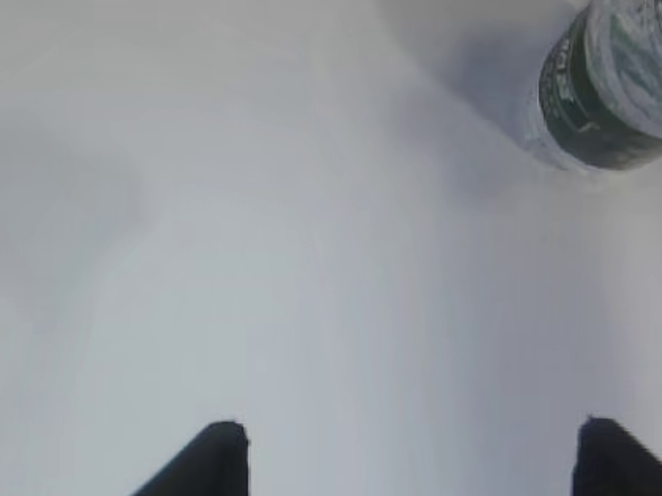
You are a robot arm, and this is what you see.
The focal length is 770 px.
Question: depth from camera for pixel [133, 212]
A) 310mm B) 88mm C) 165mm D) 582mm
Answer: A

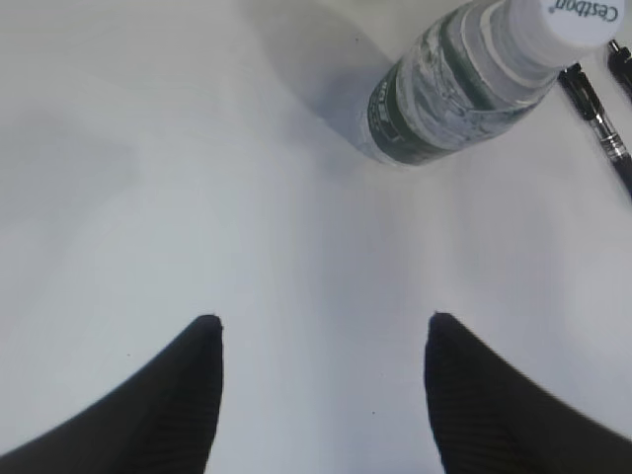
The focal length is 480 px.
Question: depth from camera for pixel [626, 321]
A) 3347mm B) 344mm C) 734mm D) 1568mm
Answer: B

